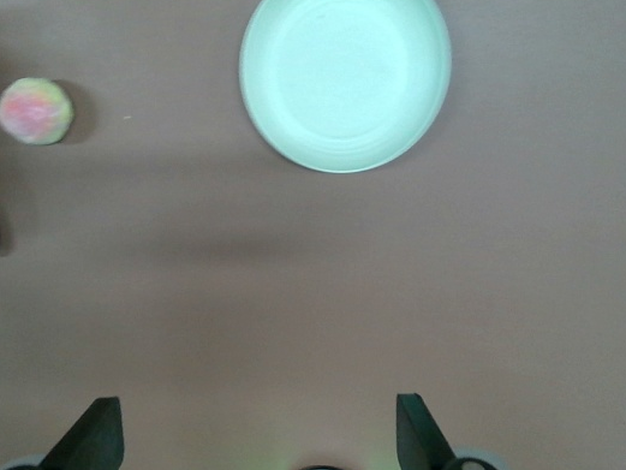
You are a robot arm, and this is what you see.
Between point (264, 100) and point (69, 358), the object deeper in the scene is point (69, 358).
Between point (0, 107) and point (132, 289), the object deeper in the scene is point (132, 289).
As the crow flies, point (0, 107) to point (268, 164) is 310 millimeters.
Seen from the camera, point (323, 143) lies at a depth of 539 millimeters.
The range from the camera to point (595, 94) is 513 millimeters.
